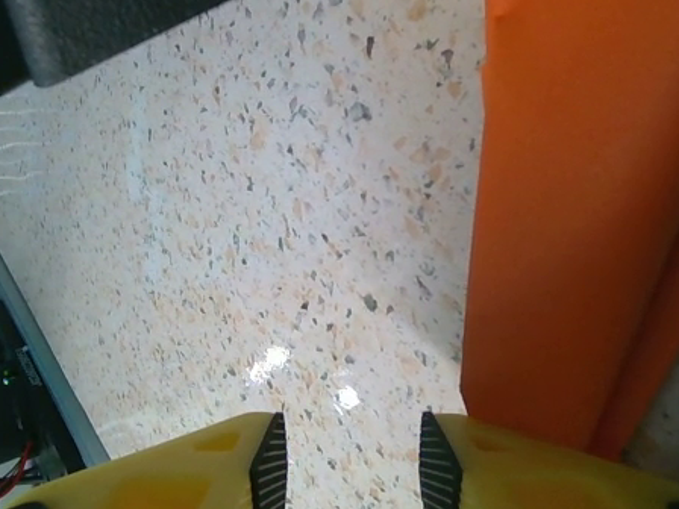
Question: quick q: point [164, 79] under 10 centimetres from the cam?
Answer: no

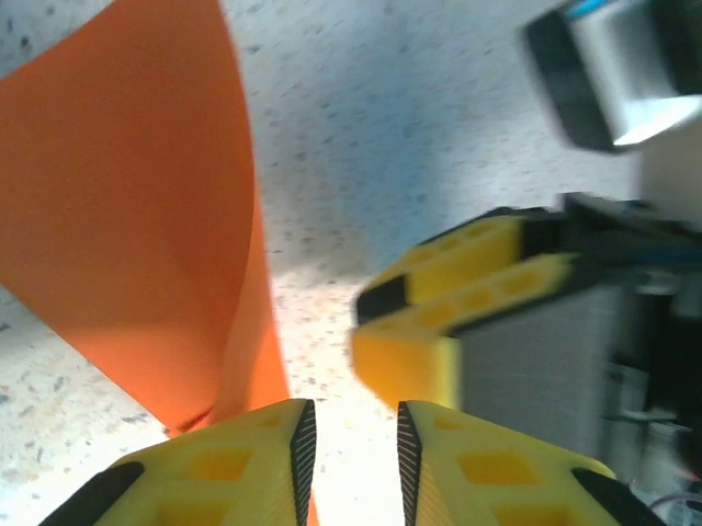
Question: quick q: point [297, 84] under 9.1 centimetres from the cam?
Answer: no

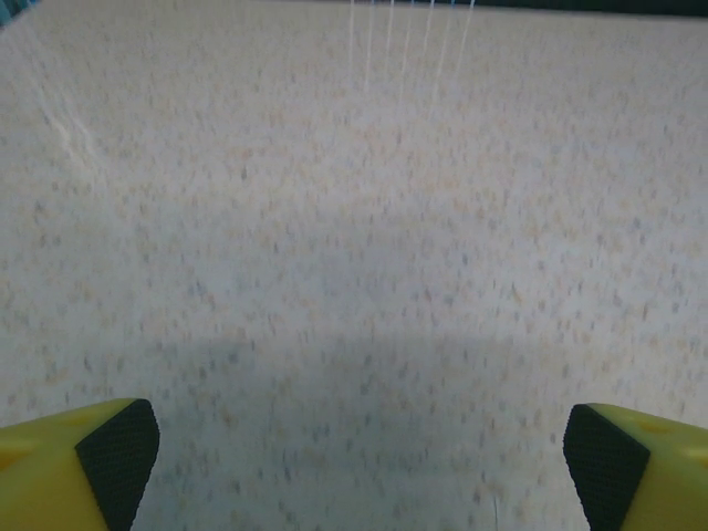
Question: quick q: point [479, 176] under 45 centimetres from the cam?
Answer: yes

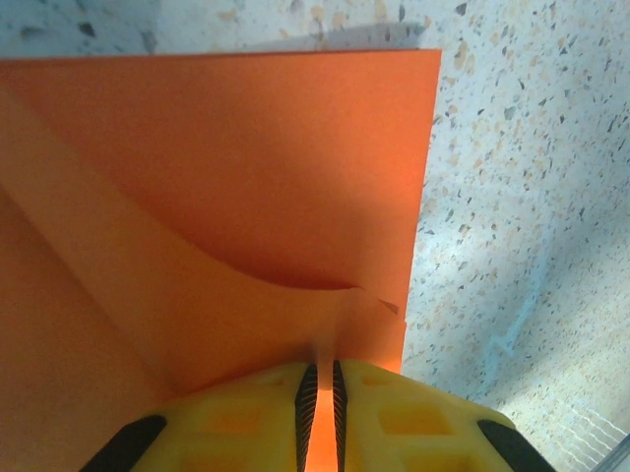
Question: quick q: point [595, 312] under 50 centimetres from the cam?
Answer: yes

